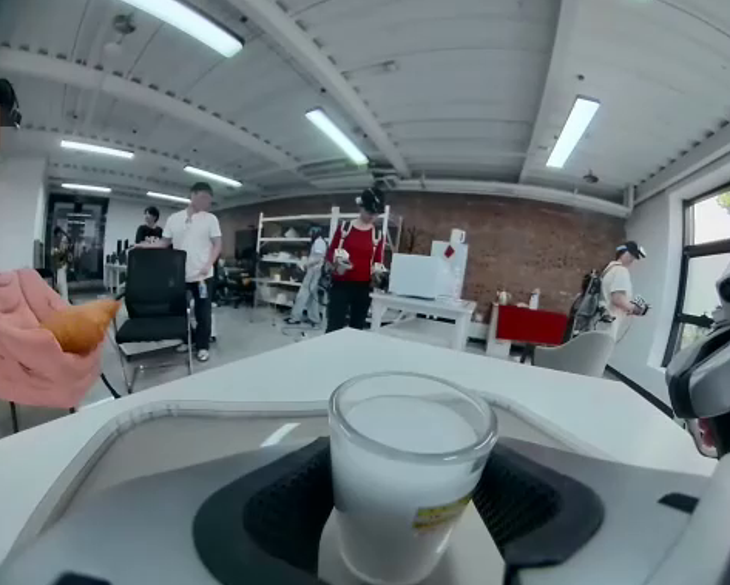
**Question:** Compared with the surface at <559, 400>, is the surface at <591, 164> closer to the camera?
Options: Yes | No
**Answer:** No

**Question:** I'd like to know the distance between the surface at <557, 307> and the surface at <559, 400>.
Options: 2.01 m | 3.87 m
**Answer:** 3.87 m

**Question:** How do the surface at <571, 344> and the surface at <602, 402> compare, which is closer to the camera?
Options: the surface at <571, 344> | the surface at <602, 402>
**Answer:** the surface at <602, 402>

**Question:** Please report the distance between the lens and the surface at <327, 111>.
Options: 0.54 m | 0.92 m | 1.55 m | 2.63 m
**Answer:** 2.63 m

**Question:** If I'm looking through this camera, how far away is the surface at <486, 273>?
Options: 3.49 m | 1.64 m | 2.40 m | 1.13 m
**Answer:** 3.49 m

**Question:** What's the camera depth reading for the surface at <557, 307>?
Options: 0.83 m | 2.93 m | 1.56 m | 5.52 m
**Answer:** 2.93 m

